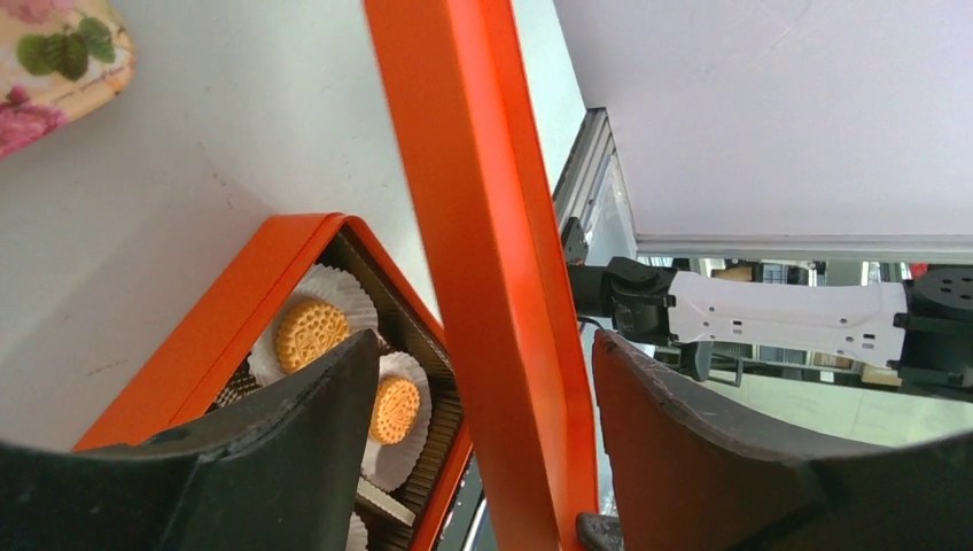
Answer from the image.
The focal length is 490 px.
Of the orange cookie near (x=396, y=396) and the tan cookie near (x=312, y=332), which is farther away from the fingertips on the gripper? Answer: the orange cookie
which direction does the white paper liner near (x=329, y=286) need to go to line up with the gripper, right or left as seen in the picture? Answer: right
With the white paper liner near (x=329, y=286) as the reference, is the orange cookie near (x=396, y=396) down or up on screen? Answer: down
